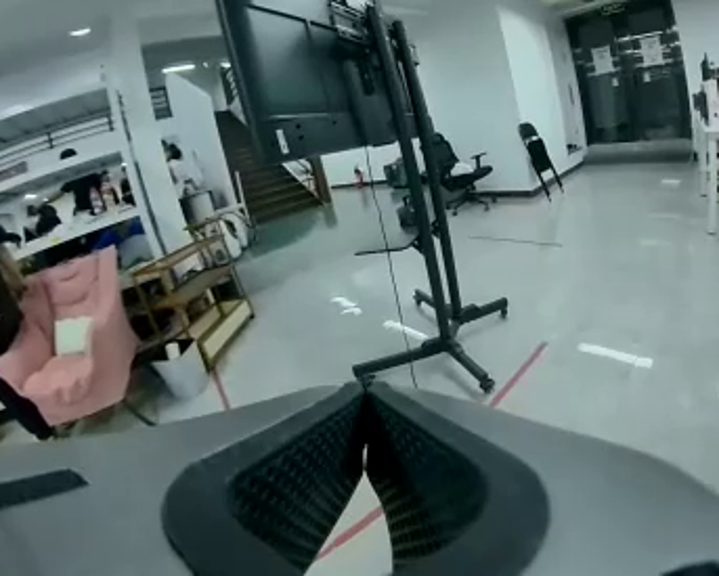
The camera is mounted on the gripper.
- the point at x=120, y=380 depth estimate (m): 1.33
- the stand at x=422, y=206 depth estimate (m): 1.14
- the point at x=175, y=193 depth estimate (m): 2.22
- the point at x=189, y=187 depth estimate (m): 4.37
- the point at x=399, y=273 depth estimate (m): 2.55
